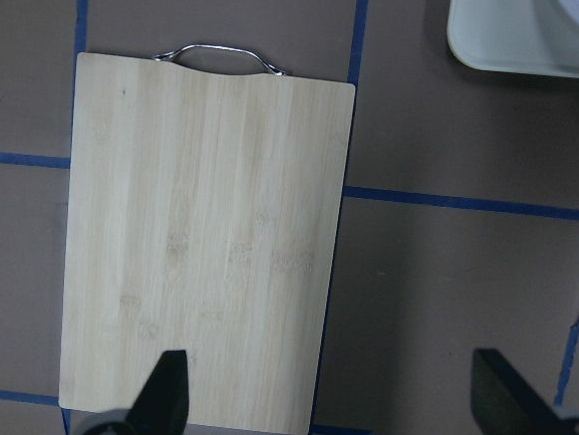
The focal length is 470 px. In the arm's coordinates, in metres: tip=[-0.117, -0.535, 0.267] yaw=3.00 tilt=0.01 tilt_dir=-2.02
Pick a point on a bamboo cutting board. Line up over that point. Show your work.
Bamboo cutting board: pixel (208, 174)
Going straight down, the gripper lands at: (304, 230)
Gap right in the image ≈ -0.085 m
Gap up in the image ≈ 0.052 m
Image right, in the arm's axes = (cos(yaw), sin(yaw)) = (cos(3.00), sin(3.00)) = (-0.990, 0.141)
Image up, in the arm's axes = (-sin(yaw), cos(yaw)) = (-0.141, -0.990)
Move = gap right × image right + gap up × image up = -0.085 × (-0.990, 0.141) + 0.052 × (-0.141, -0.990) = (0.077, -0.063) m
Goal = tip + move = (-0.117, -0.535) + (0.077, -0.063) = (-0.040, -0.598) m
Length of the move = √(0.077² + (-0.063)²) = 0.099 m
Lined up to begin with (within 0.02 m)? 0.099 ≥ 0.02, so no
